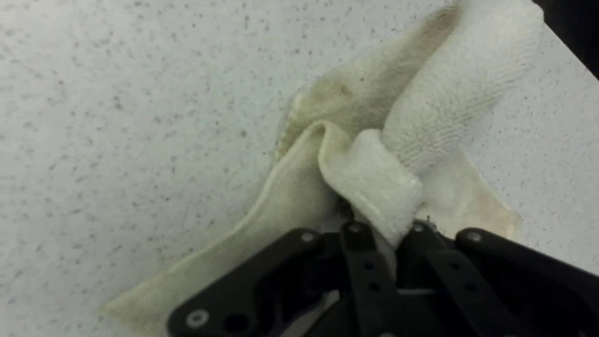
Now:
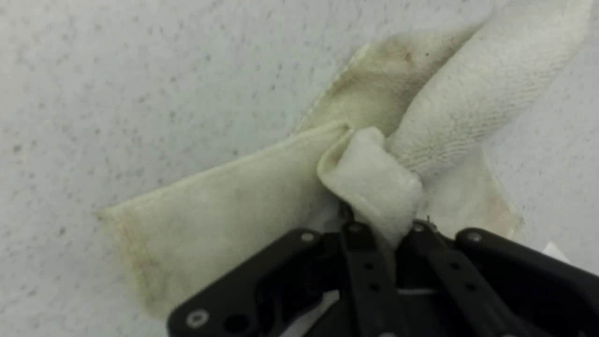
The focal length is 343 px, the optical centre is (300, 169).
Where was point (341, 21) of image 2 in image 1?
hidden
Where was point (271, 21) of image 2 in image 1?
hidden
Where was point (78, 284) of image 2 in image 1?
out of view
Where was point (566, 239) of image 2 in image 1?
out of view
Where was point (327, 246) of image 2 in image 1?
on the gripper
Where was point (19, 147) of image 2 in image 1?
out of view
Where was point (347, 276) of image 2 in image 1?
on the gripper
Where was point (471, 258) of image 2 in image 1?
on the gripper
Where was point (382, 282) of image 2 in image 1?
on the gripper
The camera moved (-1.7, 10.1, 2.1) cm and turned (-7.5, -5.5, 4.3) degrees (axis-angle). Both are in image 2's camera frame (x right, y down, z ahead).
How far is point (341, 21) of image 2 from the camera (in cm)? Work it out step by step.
In image 1: hidden, so can't triangulate
Estimated depth ≈ 15.1 cm
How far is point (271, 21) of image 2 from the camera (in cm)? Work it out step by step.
In image 1: hidden, so can't triangulate
Estimated depth ≈ 14.2 cm
